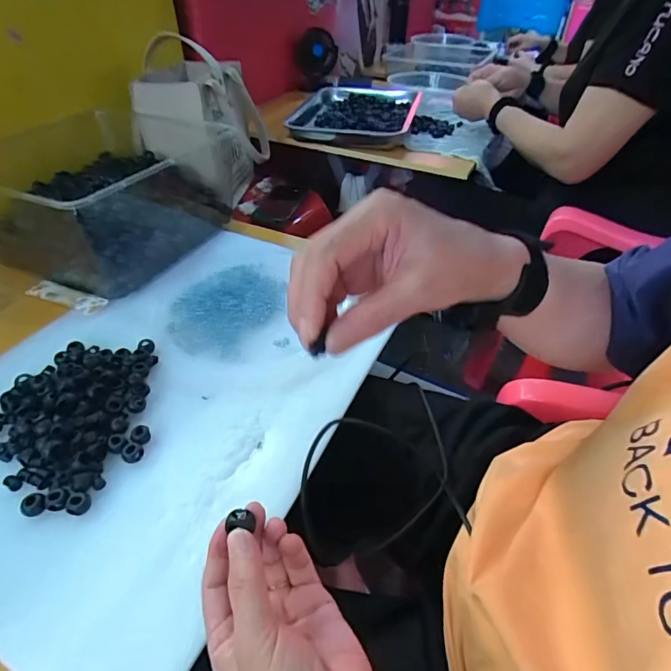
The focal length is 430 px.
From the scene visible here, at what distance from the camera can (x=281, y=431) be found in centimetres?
43.7

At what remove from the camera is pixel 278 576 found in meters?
0.290

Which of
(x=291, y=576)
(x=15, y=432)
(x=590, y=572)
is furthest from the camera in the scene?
(x=15, y=432)

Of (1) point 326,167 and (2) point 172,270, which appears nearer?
(2) point 172,270

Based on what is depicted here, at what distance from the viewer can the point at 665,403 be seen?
0.835 ft

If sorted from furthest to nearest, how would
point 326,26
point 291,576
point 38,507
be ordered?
point 326,26, point 38,507, point 291,576

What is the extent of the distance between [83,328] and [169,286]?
12.2 cm

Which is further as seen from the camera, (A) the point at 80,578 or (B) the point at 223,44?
(B) the point at 223,44

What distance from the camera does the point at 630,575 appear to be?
21.5cm

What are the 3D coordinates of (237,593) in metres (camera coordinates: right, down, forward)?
(-0.055, 0.144, 0.239)

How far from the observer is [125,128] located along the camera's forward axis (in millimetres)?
796

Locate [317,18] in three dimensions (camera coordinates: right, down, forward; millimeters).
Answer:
(-53, -908, 1221)

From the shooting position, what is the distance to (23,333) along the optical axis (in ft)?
2.013

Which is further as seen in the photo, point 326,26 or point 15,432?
point 326,26

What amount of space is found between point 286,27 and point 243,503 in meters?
1.258

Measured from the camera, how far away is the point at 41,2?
65.1cm

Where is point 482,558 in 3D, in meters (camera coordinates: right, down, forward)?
(0.110, 0.167, 0.318)

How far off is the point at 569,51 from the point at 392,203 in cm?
172.7

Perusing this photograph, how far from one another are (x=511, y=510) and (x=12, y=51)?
93.9cm

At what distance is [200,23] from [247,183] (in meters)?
0.403

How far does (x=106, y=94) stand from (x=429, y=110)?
758 mm

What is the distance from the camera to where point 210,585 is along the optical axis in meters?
0.273

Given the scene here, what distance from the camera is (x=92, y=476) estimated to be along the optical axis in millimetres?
384
